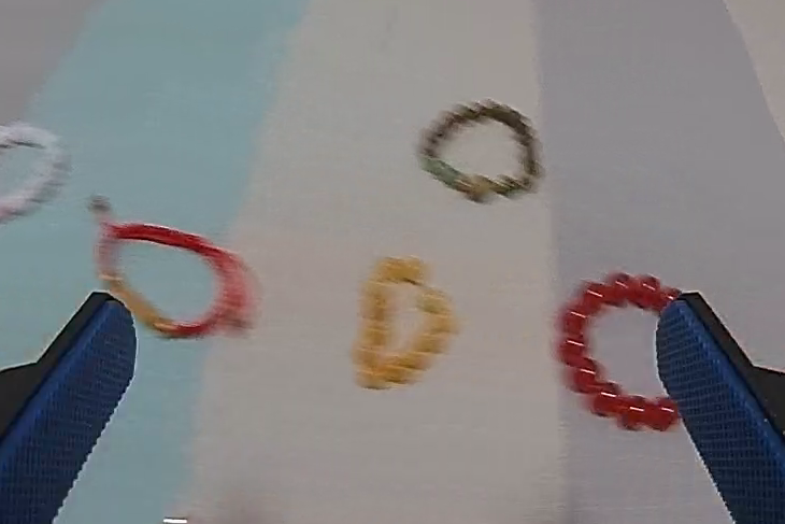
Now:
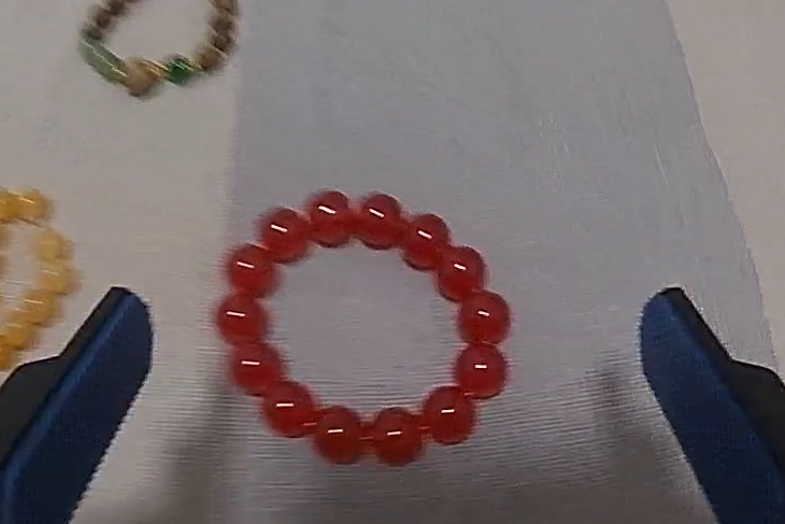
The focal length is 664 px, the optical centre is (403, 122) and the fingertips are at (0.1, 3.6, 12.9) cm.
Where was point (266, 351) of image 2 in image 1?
[596, 367]
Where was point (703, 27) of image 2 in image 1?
out of view
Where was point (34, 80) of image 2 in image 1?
[384, 177]
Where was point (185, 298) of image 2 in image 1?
[536, 336]
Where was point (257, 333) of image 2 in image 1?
[588, 356]
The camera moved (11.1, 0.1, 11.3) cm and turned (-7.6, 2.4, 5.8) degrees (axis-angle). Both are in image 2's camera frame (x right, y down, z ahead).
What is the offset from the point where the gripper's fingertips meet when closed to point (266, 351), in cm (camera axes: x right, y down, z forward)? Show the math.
In image 1: (596, 367)
Lens distortion: too large to triangulate
Depth ~ 15.5 cm
Right of the camera ~ -3.4 cm
Down from the camera ~ 5.7 cm
From the fingertips = (right, down, depth) - fingertips = (-3.4, 5.7, 15.5) - (0.1, 3.6, 12.9) = (-3.5, 2.1, 2.6) cm
Between the fingers? no
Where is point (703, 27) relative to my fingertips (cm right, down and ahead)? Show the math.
In image 1: out of view, so can't triangulate
Depth ~ 22.0 cm
Right of the camera ~ 10.8 cm
Down from the camera ~ -3.4 cm
From the fingertips = (right, down, depth) - fingertips = (10.8, -3.4, 22.0) - (0.1, 3.6, 12.9) = (10.7, -7.0, 9.1) cm
Between the fingers? no
